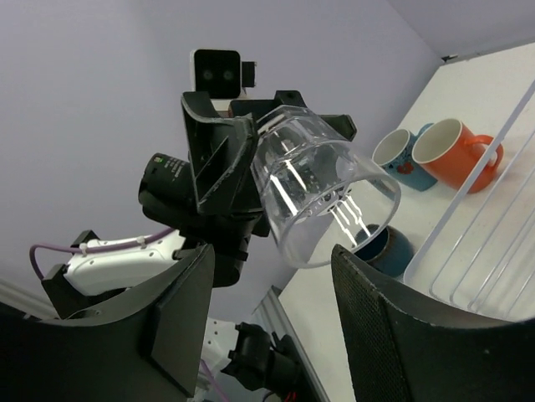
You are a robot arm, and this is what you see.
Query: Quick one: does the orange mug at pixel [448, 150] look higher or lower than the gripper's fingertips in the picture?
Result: higher
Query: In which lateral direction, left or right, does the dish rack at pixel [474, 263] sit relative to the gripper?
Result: right
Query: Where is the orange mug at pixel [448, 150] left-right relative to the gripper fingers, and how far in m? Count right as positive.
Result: 0.240
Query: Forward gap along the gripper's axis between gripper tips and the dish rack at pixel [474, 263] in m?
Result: 0.139
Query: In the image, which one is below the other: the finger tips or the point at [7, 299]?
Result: the point at [7, 299]
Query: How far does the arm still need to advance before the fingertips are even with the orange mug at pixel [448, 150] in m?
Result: 0.264
